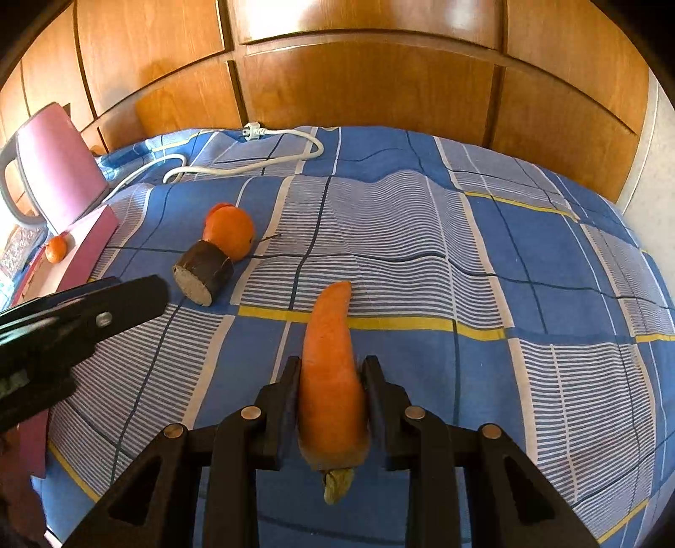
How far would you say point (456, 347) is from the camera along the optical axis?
0.122m

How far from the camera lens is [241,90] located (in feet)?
0.953

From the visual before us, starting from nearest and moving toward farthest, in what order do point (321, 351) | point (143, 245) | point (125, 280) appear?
point (321, 351) < point (125, 280) < point (143, 245)

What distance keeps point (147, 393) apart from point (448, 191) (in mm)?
280

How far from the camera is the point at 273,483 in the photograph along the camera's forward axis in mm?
88

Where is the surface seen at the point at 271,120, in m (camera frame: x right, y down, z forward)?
(-0.093, -0.270, 0.330)

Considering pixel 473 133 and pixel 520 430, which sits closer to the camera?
pixel 520 430

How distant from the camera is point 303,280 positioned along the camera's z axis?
16.0cm

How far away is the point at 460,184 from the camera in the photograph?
0.724ft

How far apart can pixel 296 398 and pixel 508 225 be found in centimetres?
21.5

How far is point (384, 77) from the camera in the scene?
25.8cm

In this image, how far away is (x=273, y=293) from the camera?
0.155m

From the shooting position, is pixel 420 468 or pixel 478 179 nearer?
pixel 420 468

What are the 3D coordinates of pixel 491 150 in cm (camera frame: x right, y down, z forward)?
(25.1, -22.7, 30.6)

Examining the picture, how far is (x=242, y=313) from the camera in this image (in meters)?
0.147

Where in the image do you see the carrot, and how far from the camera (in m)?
(331,371), 0.098 m

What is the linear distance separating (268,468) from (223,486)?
0.018 m

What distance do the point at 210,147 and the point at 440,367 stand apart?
1.256 ft
